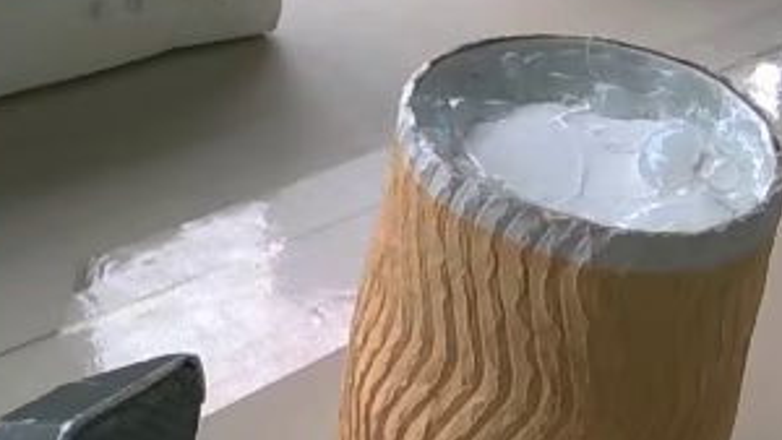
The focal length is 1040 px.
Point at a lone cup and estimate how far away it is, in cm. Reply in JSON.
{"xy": [559, 373], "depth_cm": 12.6}
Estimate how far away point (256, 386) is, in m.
0.209
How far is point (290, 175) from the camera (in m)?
0.273
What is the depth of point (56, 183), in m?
0.258
